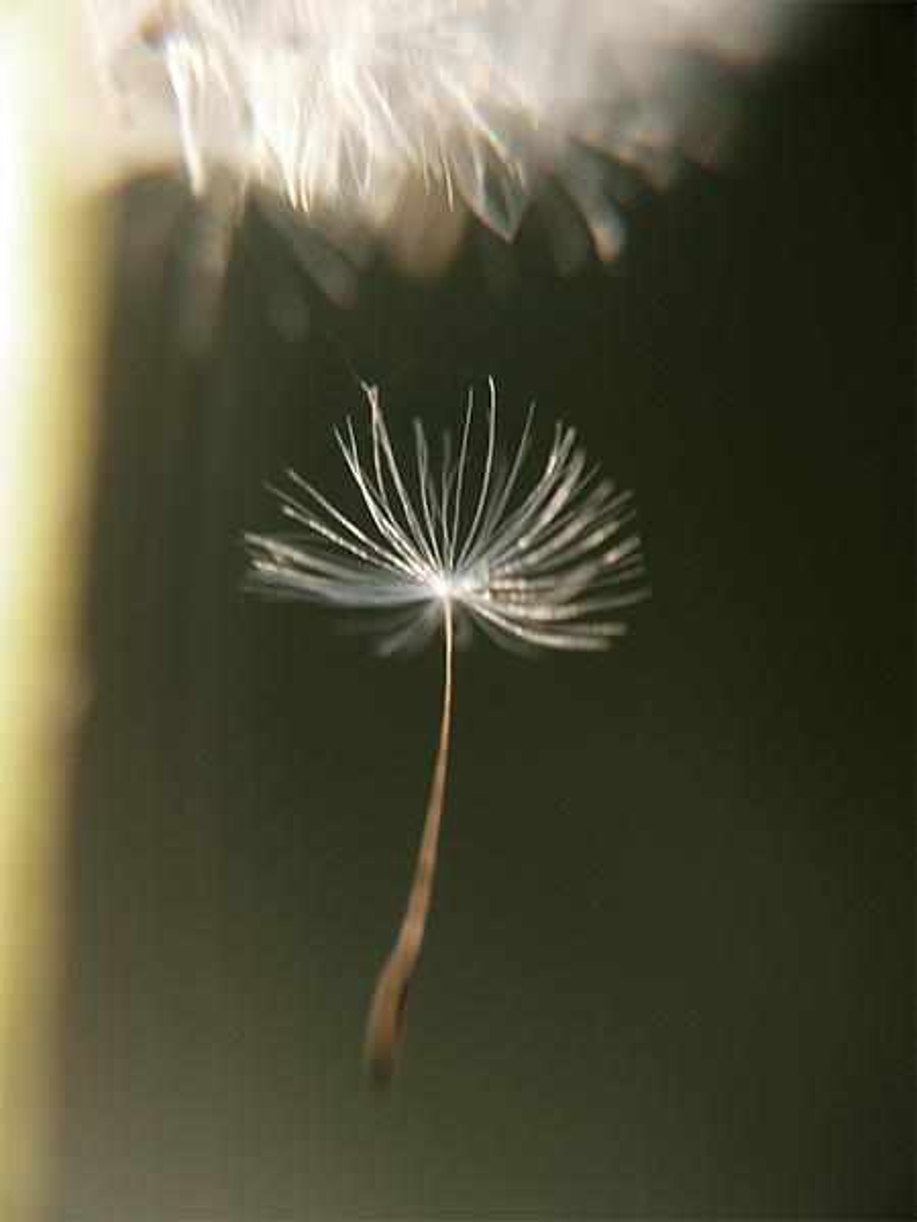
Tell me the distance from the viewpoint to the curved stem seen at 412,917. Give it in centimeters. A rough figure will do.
3 cm

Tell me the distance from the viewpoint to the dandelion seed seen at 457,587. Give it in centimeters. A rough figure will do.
3 cm

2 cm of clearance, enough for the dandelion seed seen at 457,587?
Yes

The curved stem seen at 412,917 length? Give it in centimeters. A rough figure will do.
1 cm

